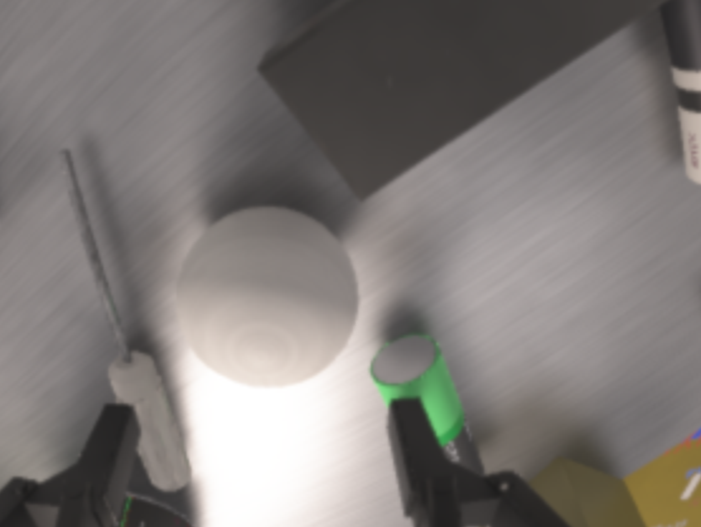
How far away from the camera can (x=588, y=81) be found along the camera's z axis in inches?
4.95

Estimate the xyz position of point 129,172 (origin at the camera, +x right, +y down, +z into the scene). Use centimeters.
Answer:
(-5.6, -2.3, 12.8)

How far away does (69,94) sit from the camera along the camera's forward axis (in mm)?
116

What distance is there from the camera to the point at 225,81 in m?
0.119

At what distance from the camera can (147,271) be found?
142mm

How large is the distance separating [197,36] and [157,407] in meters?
0.107

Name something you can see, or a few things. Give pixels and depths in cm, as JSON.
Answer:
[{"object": "ball", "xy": [268, 298], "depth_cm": 10.3}, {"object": "battery", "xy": [427, 379], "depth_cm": 14.3}, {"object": "block", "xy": [475, 16], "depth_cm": 8.8}, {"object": "screwdriver", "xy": [134, 369], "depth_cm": 14.4}]

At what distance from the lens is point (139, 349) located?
0.155m

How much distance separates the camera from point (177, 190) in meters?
0.132

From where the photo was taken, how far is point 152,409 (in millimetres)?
150

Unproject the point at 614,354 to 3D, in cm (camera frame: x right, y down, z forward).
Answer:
(9.3, 3.1, 17.2)

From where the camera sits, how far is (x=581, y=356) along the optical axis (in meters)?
0.171
